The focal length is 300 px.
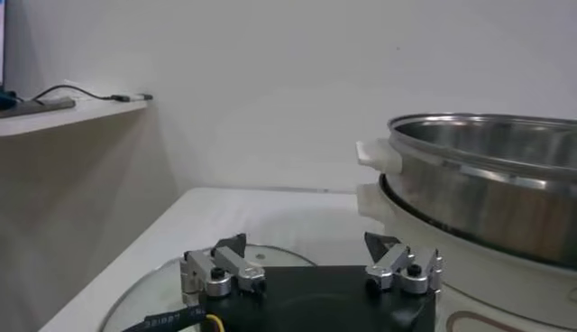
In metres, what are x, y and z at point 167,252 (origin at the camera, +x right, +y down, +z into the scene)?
(-0.200, 0.134, 0.475)

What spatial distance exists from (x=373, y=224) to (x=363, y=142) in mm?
265

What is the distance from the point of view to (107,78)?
678mm

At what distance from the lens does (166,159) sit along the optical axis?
2.387 ft

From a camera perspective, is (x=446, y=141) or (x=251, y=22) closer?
(x=446, y=141)

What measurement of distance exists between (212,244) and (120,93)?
446 mm

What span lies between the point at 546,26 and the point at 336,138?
1.473 ft

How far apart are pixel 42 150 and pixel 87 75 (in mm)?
243

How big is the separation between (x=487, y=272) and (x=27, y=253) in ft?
3.716

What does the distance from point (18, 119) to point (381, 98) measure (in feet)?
2.040

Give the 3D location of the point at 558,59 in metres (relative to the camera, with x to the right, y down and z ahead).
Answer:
(0.524, -0.215, 0.576)

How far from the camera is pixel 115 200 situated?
77.7cm

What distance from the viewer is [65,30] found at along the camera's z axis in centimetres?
65.3

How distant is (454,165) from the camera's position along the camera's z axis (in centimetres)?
24.0

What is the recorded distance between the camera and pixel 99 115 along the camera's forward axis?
1.754ft

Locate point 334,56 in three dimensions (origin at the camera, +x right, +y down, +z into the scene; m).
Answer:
(0.089, -0.234, 0.617)

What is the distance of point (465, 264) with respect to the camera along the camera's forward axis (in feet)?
0.834

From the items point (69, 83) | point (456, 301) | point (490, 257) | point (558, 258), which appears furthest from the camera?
point (69, 83)

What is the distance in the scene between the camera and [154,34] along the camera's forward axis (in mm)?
638

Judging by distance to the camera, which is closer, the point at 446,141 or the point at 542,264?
the point at 542,264

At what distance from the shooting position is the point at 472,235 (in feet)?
0.792

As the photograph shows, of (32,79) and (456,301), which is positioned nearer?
(456,301)

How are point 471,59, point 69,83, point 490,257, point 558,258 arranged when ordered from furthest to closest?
point 69,83, point 471,59, point 490,257, point 558,258
